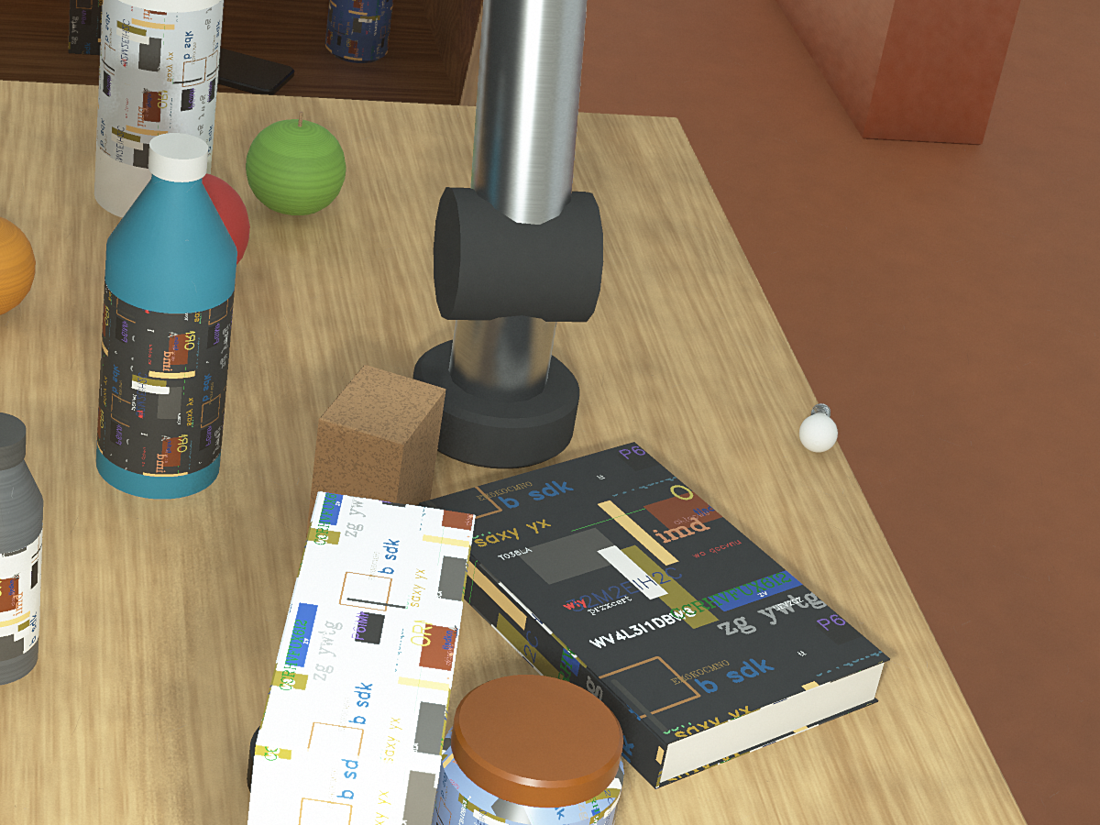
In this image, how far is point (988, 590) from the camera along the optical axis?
287.0 centimetres

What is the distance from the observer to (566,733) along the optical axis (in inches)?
38.90

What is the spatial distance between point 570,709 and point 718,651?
0.198 metres

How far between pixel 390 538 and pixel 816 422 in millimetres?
556

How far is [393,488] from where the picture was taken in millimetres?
1229

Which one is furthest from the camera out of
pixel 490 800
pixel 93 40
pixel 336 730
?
pixel 93 40

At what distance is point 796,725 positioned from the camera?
1.183 metres

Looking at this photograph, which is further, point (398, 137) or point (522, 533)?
point (398, 137)

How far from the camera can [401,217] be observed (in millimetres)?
1592

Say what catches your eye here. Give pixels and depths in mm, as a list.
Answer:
- bottle (166,331): 1218 mm
- bulb (819,430): 1399 mm

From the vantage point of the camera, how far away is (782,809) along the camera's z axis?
1.133 m

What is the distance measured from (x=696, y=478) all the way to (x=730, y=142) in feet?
8.354

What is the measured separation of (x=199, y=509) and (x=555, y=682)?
12.93 inches

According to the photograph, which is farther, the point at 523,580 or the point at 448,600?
the point at 523,580

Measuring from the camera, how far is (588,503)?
128.0cm

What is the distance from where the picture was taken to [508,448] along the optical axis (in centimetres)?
133.7

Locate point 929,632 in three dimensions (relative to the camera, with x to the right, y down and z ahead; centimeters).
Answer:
(20.8, 12.0, 127.5)

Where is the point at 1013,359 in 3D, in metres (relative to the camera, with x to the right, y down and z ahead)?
(0.671, -0.076, 3.374)
